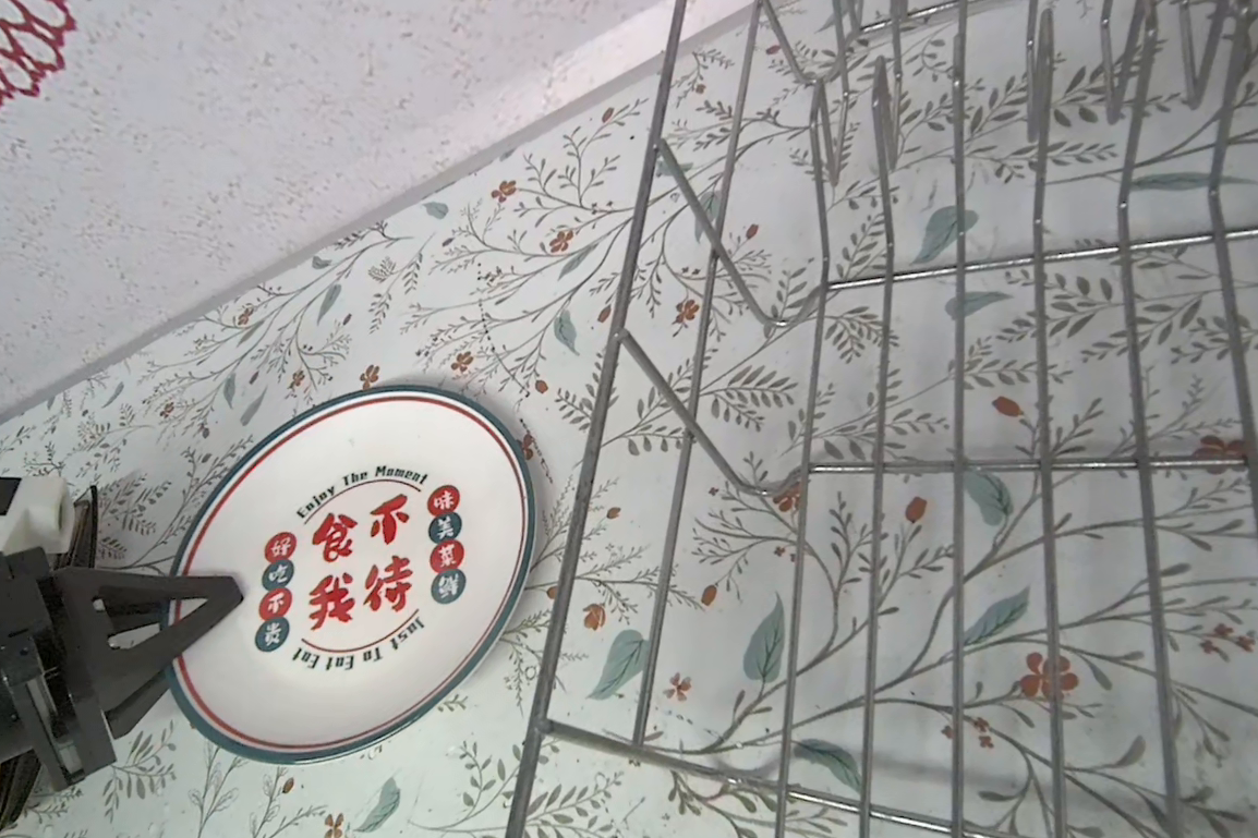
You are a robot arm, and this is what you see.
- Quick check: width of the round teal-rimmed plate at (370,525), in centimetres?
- 21.1 cm
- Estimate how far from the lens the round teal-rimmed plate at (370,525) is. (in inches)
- 16.2 in
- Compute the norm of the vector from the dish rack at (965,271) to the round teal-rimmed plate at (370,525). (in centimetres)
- 31.2 cm
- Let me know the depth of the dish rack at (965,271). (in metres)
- 0.308 m
